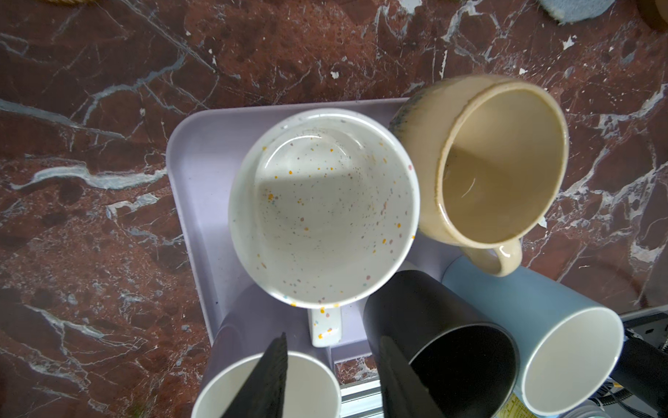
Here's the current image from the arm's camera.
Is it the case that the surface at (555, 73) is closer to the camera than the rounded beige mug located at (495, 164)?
No.
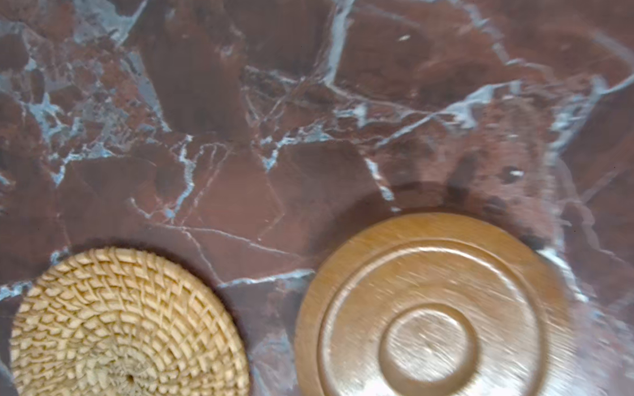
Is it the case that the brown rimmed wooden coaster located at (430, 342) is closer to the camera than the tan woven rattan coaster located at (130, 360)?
Yes.
